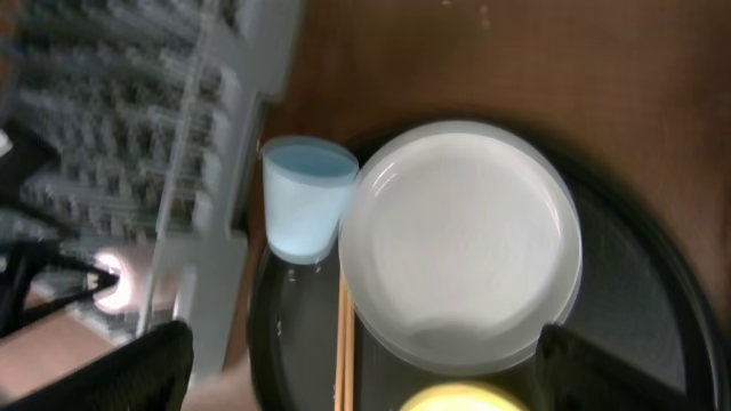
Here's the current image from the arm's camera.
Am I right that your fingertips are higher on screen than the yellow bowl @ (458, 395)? Yes.
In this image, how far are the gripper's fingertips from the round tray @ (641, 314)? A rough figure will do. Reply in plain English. From the fingertips, the distance to the round tray @ (641, 314) comes to 24 centimetres.
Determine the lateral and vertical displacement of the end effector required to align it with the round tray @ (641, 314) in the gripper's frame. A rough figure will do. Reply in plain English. To line the gripper up with the round tray @ (641, 314) in its own frame, it should move 19 centimetres right and 10 centimetres down.
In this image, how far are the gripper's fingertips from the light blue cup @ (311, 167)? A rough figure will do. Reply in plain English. From the fingertips, the distance to the light blue cup @ (311, 167) comes to 21 centimetres.
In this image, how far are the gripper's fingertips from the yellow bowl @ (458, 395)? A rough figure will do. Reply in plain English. From the fingertips, the distance to the yellow bowl @ (458, 395) comes to 21 centimetres.
